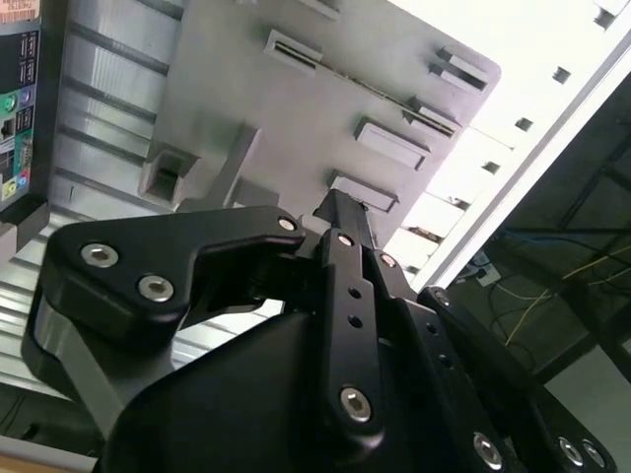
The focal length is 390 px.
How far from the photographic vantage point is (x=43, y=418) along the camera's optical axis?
197.7 cm

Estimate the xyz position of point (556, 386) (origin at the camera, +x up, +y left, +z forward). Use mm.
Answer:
(-673, -1065, 1696)

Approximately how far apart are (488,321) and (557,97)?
1.442m

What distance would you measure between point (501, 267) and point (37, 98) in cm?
142.6

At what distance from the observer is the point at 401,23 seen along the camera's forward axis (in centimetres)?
26.0

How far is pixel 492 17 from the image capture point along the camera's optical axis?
0.263m

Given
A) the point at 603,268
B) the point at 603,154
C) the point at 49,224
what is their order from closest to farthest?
the point at 49,224
the point at 603,154
the point at 603,268

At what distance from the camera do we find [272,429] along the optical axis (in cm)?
6.3

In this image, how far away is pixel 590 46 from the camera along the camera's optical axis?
10.74 inches

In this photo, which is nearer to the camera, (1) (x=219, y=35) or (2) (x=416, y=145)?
(1) (x=219, y=35)

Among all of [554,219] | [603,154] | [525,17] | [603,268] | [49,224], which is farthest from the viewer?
[603,268]

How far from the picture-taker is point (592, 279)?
1.395m

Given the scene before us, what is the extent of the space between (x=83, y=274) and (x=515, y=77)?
1.022ft

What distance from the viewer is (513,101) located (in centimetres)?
29.4

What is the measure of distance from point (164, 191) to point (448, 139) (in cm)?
22.2

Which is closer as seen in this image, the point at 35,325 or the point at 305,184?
the point at 35,325

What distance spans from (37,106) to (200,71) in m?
0.121

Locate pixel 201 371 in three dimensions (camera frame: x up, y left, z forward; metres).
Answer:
(-0.024, 0.019, 0.067)

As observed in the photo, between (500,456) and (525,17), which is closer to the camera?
(500,456)

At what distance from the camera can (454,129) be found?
0.275m

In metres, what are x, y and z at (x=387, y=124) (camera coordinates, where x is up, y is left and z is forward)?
(0.083, -0.056, 0.296)

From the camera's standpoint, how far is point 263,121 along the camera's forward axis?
0.976ft

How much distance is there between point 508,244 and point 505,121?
3.742ft
